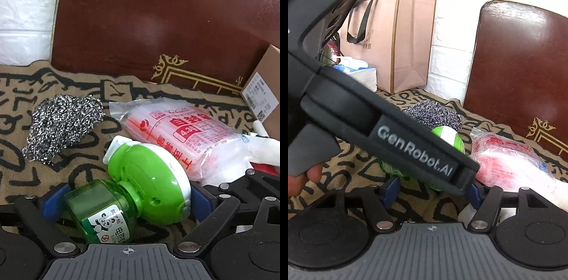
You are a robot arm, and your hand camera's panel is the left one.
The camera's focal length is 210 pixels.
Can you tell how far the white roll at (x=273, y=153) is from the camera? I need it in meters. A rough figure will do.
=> 0.17
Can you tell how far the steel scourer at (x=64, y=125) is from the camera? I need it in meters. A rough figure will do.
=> 0.15
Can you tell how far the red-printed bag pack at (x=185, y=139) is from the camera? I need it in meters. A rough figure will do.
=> 0.17
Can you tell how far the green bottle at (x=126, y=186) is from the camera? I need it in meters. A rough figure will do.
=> 0.13
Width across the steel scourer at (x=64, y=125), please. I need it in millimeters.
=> 43
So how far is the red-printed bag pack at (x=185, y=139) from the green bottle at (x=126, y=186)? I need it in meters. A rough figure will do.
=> 0.07
